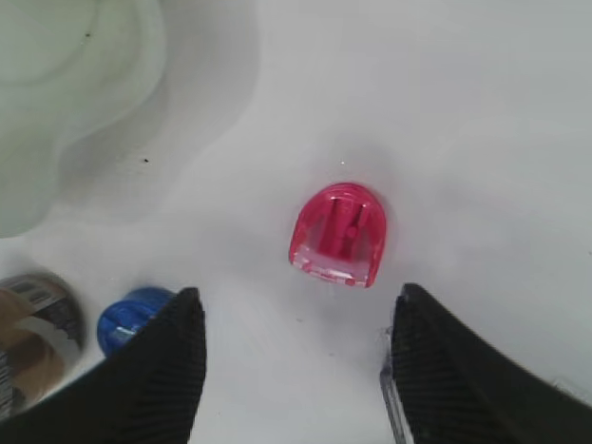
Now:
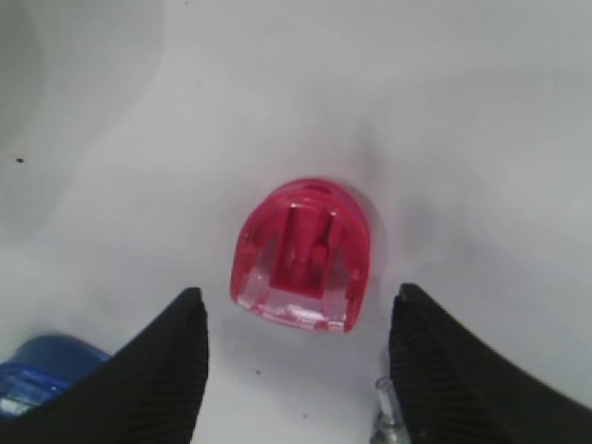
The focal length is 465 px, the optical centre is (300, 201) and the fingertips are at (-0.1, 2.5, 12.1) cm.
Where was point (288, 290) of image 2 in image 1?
[328, 256]
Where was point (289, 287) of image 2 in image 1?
[329, 254]
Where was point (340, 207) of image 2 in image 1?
[369, 201]
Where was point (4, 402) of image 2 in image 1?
[118, 329]
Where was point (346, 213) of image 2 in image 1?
[372, 205]
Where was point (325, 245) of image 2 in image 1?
[356, 226]
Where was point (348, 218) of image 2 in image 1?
[373, 208]
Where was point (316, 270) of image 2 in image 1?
[349, 243]
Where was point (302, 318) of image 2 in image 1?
[337, 277]
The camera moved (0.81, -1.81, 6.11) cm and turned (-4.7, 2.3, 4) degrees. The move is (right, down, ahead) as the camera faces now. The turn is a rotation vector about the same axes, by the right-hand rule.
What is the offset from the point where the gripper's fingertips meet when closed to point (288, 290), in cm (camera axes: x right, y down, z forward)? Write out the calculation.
Same point in image 1: (328, 256)
Lens distortion: small
Without the rotation = (328, 256) rotated by (4.7, -2.3, -4) degrees = (312, 216)
Disparity in y = 216 - 290 = -74 px
Pixels from centre = 216 - 201 = 15 px
Depth = (focal length * move down - pixels from centre * move ahead) / disparity = (465 * (-1.81) - 15 * 6.11) / (-74) = (-841.65 - 91.65) / (-74) = -933.3 / (-74) = 12.6 cm
Right of the camera = (x - centre x) * depth / focal length = (288 - 300) * 12.6 / 465 = -0.3 cm
Down from the camera = (y - centre y) * depth / focal length = (290 - 201) * 12.6 / 465 = 2.4 cm
From the fingertips = (right, down, depth) - fingertips = (-0.3, 2.4, 12.6) - (-0.1, 2.5, 12.1) = (-0.2, -0.1, 0.5) cm
Would the fingertips close on that exact spot? maybe
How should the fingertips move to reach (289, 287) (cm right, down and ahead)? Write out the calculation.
Same point in image 1: (329, 254)
Lens distortion: small
Without the rotation = (329, 254) rotated by (4.7, -2.3, -4) degrees = (312, 214)
Disparity in y = 214 - 287 = -73 px
Pixels from centre = 214 - 201 = 13 px
Depth = (focal length * move down - pixels from centre * move ahead) / disparity = (465 * (-1.81) - 13 * 6.11) / (-73) = (-841.65 - 79.43) / (-73) = -921.08 / (-73) = 12.6 cm
Right of the camera = (x - centre x) * depth / focal length = (289 - 300) * 12.6 / 465 = -0.3 cm
Down from the camera = (y - centre y) * depth / focal length = (287 - 201) * 12.6 / 465 = 2.3 cm
From the fingertips = (right, down, depth) - fingertips = (-0.3, 2.3, 12.6) - (-0.1, 2.5, 12.1) = (-0.2, -0.2, 0.5) cm
Would the fingertips close on that exact spot? maybe
